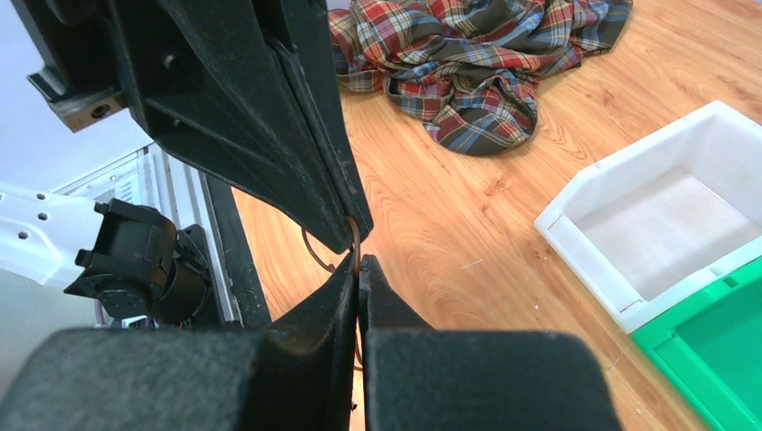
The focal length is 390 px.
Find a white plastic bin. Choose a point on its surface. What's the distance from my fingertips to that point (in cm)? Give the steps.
Where the fingertips would meet: at (362, 264), depth ≈ 14.9 cm
White plastic bin: at (649, 224), depth ≈ 36.8 cm
Forward = object depth - fingertip depth = 36.8 - 14.9 = 21.9 cm
Right of the fingertips ≈ 26.7 cm
Down from the fingertips ≈ -0.9 cm
Straight-line distance = √(forward² + right² + down²) = √(21.9² + 26.7² + (-0.9)²) = 34.5 cm
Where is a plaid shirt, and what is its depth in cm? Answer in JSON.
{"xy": [456, 56], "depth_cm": 45.2}
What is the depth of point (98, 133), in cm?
57.0
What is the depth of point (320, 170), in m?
0.119
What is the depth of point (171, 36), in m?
0.103
